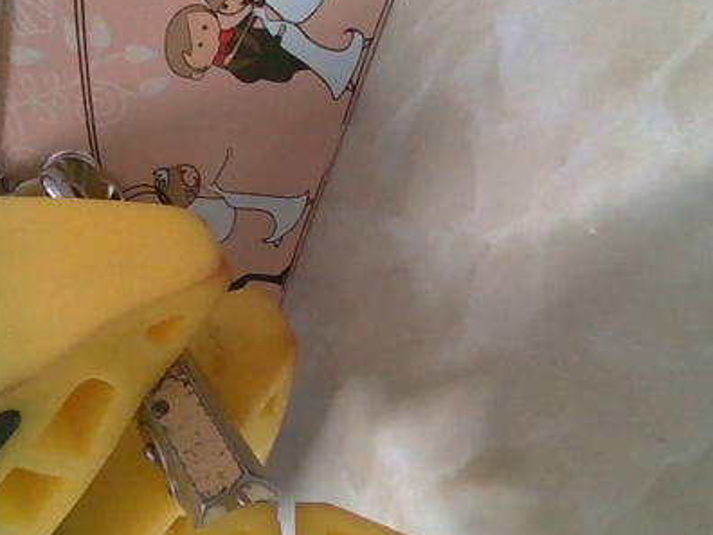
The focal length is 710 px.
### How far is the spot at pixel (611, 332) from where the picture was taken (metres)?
The spot at pixel (611, 332) sits about 0.089 metres away.

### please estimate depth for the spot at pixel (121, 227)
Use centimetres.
Around 9.8 centimetres.

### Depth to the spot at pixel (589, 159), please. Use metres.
That's 0.094 metres.

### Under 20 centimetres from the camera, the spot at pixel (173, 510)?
Yes

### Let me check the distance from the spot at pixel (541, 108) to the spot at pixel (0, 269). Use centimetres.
About 7.5 centimetres apart.

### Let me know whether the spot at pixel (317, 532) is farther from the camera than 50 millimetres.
Yes

